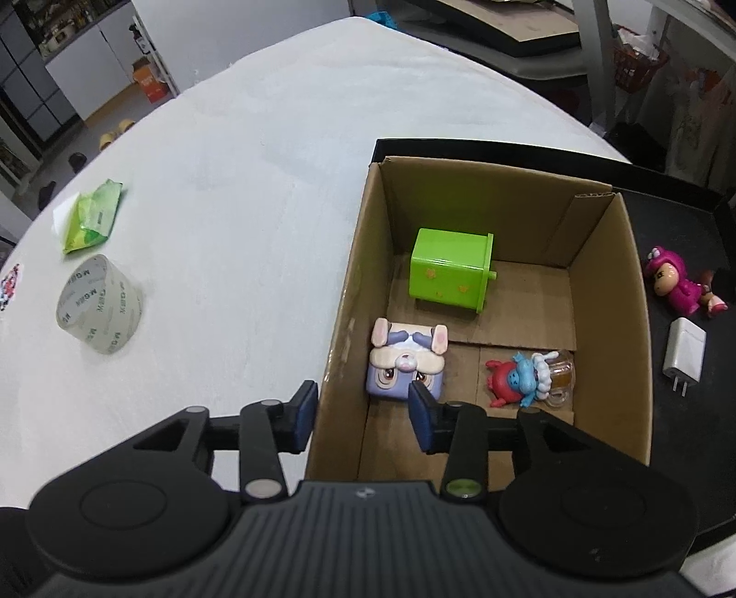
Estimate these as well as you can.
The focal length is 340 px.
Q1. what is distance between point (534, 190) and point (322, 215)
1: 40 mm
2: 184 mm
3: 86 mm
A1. 2

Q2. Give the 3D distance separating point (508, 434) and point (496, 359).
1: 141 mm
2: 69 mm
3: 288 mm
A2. 1

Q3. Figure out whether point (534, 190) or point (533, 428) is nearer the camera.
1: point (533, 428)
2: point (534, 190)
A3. 1

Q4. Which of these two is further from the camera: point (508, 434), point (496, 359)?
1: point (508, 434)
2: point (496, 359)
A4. 2

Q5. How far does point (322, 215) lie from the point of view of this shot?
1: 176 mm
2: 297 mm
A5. 2

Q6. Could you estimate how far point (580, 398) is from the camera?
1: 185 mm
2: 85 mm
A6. 1

